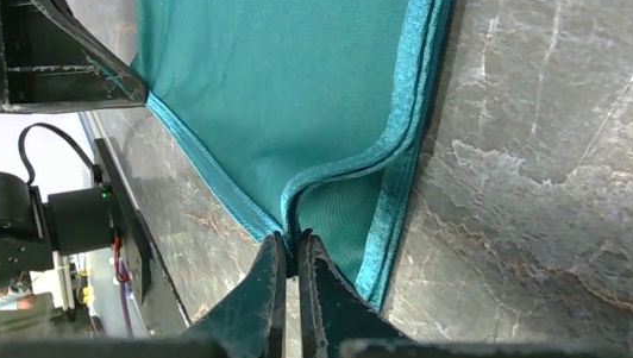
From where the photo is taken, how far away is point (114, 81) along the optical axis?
0.30m

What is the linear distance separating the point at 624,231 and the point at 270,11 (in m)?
0.14

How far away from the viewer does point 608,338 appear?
0.332ft

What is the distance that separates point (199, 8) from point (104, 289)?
59.9cm

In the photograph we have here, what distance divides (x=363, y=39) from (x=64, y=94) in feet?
0.75

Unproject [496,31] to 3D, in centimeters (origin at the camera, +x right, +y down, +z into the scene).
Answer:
(3.9, -3.2, 11.3)

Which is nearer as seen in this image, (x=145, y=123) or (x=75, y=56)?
(x=75, y=56)

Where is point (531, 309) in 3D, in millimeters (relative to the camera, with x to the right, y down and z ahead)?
(48, 29, 116)

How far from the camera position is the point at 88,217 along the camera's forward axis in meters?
0.48

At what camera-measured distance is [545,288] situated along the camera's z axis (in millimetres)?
112

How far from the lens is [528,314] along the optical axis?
11.7 centimetres

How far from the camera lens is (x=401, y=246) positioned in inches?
5.96

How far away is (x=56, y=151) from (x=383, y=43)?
0.76m

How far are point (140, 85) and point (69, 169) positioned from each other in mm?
572

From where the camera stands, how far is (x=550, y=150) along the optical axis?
0.11 metres

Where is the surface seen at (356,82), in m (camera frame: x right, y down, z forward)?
(0.012, -0.029, 0.156)

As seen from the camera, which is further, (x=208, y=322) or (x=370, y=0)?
(x=370, y=0)

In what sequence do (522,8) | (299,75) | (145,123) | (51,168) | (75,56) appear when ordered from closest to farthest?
(522,8)
(299,75)
(75,56)
(145,123)
(51,168)

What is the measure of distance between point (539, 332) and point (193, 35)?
22.2 centimetres

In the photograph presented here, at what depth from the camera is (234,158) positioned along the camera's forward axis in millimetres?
241

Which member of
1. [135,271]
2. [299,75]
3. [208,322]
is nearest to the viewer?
[208,322]

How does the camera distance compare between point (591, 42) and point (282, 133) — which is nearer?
point (591, 42)

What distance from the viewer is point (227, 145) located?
0.24 metres
